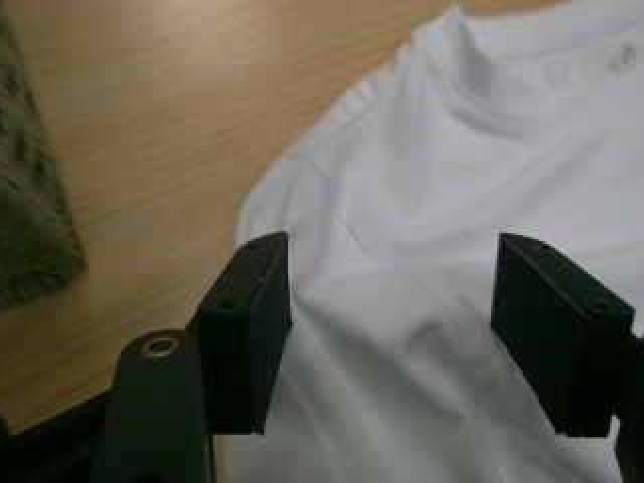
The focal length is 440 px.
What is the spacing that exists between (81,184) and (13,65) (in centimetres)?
4.1

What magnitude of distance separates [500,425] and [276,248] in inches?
2.43

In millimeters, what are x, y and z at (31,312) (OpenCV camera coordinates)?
(-75, 19, 118)

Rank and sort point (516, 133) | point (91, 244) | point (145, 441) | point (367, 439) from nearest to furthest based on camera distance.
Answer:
point (145, 441) < point (367, 439) < point (91, 244) < point (516, 133)

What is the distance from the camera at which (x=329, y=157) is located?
0.132 metres

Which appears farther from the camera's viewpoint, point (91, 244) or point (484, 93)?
point (484, 93)

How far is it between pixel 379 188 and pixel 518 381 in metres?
0.064

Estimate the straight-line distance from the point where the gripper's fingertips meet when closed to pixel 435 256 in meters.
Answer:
0.014

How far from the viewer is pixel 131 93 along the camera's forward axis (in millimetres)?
151

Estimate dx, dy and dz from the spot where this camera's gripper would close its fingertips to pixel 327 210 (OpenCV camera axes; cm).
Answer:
(-1.7, -1.6, 0.6)

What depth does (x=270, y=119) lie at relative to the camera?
14.9 centimetres

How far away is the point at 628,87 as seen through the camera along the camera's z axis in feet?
0.545

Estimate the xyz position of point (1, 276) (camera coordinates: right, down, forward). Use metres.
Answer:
(-0.073, 0.008, 0.104)

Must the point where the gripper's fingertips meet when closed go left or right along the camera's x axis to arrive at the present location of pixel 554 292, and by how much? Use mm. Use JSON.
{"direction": "right", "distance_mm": 22}

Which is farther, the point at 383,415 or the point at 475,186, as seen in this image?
the point at 475,186

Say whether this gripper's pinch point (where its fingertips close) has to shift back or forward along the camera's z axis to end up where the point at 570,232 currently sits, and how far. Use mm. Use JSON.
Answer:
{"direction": "forward", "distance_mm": 18}

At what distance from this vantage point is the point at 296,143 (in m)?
0.145

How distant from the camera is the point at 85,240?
0.418ft

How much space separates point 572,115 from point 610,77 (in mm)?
32

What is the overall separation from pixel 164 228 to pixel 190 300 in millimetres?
24

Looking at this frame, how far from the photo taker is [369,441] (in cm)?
8.9

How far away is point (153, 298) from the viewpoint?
121 mm

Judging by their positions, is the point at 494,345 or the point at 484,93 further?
the point at 484,93

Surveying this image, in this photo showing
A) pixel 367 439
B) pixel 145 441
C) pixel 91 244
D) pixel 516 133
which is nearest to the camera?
pixel 145 441

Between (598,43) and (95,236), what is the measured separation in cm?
20.5

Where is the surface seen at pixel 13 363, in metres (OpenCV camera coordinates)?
(-0.076, 0.030, 0.113)

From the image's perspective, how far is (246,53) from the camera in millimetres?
161
